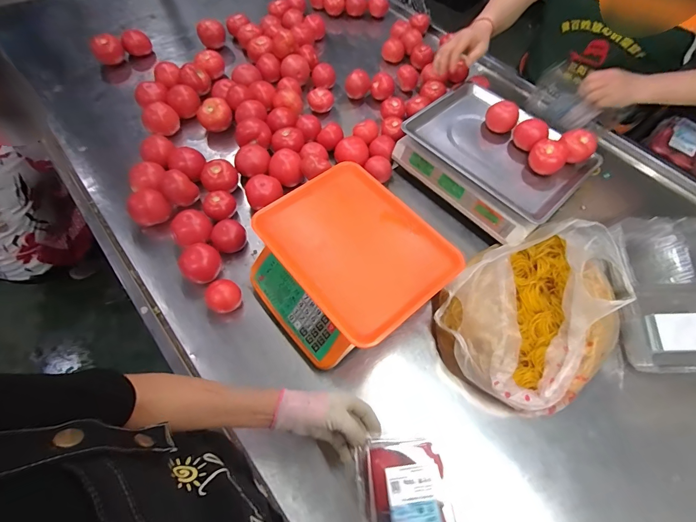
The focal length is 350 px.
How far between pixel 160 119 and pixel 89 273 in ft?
3.810

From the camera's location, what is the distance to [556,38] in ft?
2.599

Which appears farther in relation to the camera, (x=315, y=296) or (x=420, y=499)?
(x=315, y=296)

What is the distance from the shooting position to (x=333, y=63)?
1.034 meters

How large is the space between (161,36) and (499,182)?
1.096 metres

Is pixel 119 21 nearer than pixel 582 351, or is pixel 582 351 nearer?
pixel 582 351

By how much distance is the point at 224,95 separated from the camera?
2.761 feet

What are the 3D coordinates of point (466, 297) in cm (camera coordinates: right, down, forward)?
(20.1, 6.3, 58.5)

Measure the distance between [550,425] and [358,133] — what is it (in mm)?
662

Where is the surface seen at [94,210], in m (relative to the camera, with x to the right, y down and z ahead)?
(-0.522, -0.103, 0.715)

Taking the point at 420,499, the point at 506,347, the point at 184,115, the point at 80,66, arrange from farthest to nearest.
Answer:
1. the point at 80,66
2. the point at 184,115
3. the point at 506,347
4. the point at 420,499

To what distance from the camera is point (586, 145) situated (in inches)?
25.73

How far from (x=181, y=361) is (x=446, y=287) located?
0.458 metres

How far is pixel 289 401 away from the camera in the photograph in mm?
451

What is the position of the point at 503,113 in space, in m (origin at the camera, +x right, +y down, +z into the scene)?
(0.312, -0.296, 0.695)

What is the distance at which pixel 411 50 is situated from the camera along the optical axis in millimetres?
981

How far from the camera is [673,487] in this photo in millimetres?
508

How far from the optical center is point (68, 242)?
1.303m

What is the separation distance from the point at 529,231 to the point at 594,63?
1.486 feet

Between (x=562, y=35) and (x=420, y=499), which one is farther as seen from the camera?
(x=562, y=35)

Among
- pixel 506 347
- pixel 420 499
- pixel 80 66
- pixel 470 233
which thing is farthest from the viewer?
pixel 80 66

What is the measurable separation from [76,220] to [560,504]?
167.0cm

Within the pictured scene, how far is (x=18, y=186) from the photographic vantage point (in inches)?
43.67
